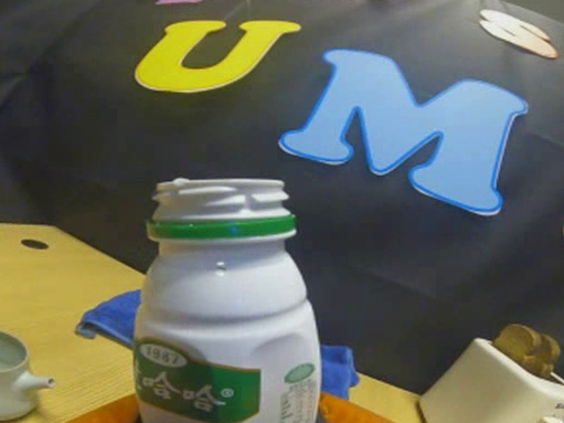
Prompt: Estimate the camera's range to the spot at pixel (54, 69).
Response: 22.0 inches

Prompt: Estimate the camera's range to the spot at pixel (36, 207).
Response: 24.5 inches

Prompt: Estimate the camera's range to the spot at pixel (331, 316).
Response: 18.9 inches

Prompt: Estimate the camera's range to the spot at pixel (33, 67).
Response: 21.1 inches

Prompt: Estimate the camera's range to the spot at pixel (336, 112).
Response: 20.0 inches

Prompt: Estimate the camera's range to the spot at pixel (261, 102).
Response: 21.0 inches

